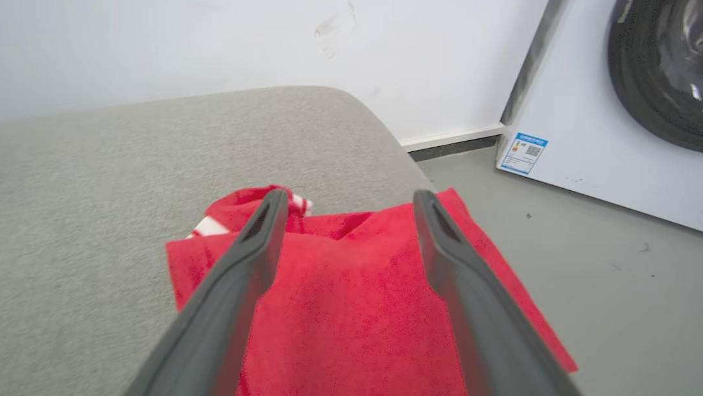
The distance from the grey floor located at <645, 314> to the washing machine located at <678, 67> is 0.486 m.
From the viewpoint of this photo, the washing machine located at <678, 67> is 0.577 m away.
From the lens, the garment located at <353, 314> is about 0.164 m away.
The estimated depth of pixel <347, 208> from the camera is 0.268 m.
